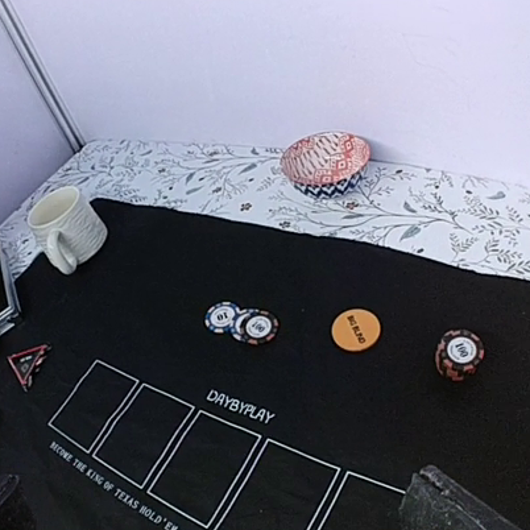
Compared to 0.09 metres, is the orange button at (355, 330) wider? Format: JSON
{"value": false}
